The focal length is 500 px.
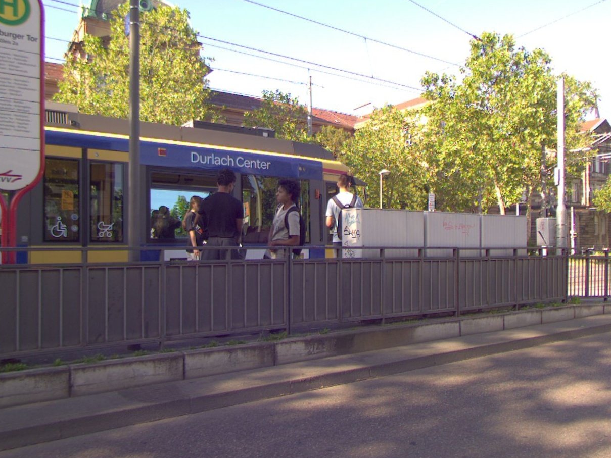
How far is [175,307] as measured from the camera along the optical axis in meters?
4.70

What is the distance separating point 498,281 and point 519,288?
59 centimetres

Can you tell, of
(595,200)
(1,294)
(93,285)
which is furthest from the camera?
(595,200)

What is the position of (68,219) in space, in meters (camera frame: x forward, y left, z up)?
(7.56, 3.67, 0.14)

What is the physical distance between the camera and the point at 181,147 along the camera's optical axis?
8.62 meters

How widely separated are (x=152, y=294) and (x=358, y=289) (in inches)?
101

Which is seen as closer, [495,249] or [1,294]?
[1,294]

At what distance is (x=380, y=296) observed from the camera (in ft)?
20.5

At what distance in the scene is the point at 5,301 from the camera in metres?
3.87

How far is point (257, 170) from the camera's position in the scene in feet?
31.2

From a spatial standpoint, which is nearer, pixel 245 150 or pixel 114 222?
pixel 114 222

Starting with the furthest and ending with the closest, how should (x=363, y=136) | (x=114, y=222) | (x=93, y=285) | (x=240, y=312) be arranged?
1. (x=363, y=136)
2. (x=114, y=222)
3. (x=240, y=312)
4. (x=93, y=285)

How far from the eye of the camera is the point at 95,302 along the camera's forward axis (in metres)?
4.31

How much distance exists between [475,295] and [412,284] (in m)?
1.38

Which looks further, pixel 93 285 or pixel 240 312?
pixel 240 312

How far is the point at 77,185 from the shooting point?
760 cm

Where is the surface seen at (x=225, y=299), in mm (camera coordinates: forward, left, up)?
(5010, 817, -688)

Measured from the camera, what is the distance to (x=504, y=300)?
25.4 ft

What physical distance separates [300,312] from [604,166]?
86785 mm

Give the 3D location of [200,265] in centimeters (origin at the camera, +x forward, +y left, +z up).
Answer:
(486, 104, -35)

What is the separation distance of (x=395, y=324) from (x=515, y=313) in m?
2.50

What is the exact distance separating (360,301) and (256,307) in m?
1.48

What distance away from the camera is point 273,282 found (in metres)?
5.35
